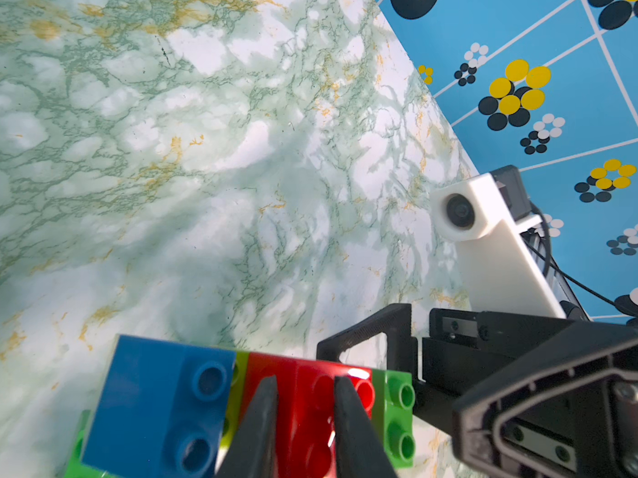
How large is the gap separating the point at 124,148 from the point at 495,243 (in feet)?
0.764

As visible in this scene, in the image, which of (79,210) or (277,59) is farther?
(277,59)

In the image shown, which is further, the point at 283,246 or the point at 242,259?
the point at 283,246

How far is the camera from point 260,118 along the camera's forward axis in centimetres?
26.3

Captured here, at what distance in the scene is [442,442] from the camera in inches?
12.46

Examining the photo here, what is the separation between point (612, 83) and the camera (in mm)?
405

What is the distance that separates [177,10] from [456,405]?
12.08 inches

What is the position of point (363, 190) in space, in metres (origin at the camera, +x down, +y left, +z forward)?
(-0.049, -0.045, 0.324)

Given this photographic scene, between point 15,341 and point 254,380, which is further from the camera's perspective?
point 15,341

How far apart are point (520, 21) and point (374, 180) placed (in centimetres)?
30.2

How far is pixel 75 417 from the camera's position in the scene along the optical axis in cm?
15.6

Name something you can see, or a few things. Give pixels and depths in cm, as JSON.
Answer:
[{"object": "red brick", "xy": [308, 410], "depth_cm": 9.5}, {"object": "blue brick", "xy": [154, 405], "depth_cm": 8.3}]

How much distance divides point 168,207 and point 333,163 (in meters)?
0.165

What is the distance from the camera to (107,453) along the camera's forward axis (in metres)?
0.082

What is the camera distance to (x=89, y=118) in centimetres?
18.3

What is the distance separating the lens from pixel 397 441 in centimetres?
12.2

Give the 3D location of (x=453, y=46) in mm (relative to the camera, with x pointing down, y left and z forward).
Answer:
(-273, -200, 462)

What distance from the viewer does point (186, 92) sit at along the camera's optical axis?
226mm
